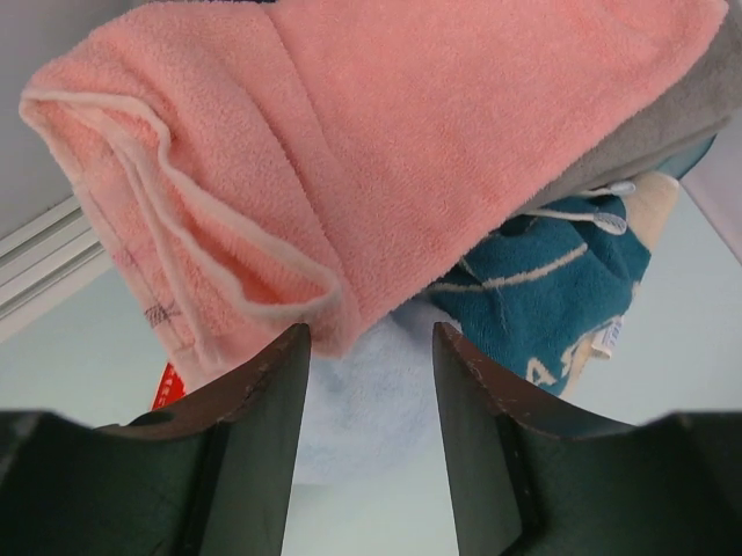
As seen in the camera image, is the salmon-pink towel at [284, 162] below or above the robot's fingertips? Above
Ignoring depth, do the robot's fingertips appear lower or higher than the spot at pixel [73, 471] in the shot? Higher
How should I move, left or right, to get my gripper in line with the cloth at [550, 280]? Right
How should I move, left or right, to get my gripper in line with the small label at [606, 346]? Right
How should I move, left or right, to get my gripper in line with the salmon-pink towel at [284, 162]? Left
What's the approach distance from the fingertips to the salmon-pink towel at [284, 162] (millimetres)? ~77 mm
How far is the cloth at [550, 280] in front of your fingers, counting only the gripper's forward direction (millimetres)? ~62 mm
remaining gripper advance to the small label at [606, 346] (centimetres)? ~7.5 cm
